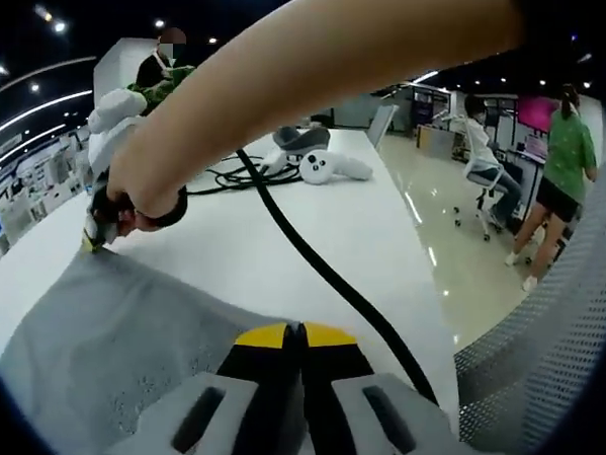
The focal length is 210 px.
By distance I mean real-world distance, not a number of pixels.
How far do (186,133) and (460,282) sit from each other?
1.676 meters

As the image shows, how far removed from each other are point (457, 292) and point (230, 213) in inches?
58.61

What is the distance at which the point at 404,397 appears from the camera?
4.6 centimetres

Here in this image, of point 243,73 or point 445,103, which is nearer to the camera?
point 243,73

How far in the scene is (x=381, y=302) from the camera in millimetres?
154

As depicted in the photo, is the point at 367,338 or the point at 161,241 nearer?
the point at 367,338

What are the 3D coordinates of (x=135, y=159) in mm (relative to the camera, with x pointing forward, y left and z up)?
(100, 106, 43)

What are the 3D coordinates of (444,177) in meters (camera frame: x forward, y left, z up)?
(3.020, -2.418, 0.845)

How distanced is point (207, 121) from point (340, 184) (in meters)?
0.321

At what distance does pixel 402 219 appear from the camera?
26.8cm

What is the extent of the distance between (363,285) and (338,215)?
0.127 metres

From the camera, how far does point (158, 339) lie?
118mm

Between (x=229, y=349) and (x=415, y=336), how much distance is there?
0.129 m

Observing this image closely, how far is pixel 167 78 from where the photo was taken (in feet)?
1.146

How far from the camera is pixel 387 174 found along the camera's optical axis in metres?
0.439

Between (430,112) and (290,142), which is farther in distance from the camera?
(430,112)

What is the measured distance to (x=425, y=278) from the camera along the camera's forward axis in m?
0.172

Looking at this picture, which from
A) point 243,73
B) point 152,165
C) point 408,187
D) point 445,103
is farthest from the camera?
point 445,103

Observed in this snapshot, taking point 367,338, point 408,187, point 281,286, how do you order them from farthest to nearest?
point 408,187, point 281,286, point 367,338

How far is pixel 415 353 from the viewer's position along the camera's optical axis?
112 millimetres

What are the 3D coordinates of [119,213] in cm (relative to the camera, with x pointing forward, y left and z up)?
(14.6, 17.1, 1.3)

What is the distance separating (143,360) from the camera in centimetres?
9.9

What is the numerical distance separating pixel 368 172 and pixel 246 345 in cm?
37.7
